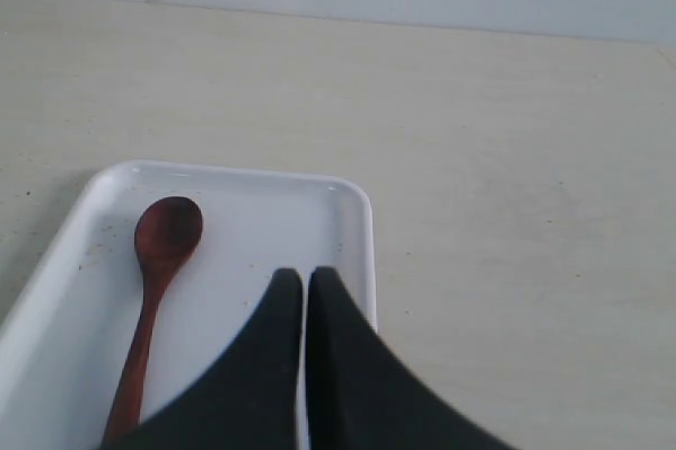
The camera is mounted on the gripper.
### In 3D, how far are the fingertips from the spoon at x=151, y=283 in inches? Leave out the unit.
9

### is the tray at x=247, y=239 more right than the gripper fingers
no

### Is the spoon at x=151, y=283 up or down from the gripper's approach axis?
down

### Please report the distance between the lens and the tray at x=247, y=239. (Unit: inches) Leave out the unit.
15

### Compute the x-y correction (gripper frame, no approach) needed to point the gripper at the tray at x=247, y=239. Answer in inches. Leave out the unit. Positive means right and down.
-2, 4

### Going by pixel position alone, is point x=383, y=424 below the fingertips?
yes

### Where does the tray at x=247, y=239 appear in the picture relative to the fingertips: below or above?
above

